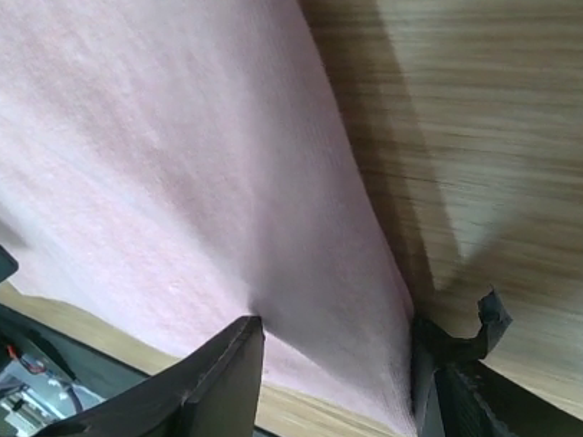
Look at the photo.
From the spot at pixel (407, 358) to the pink hem at (128, 102) it is 8.5 cm.
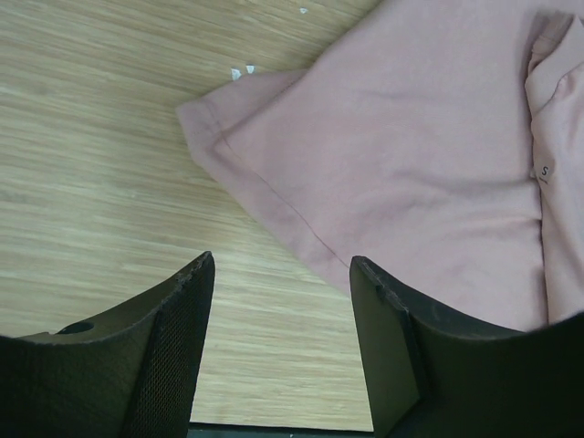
From the spot at pixel (160, 79) to the small white size tag at (545, 172) it is 30.5 cm.
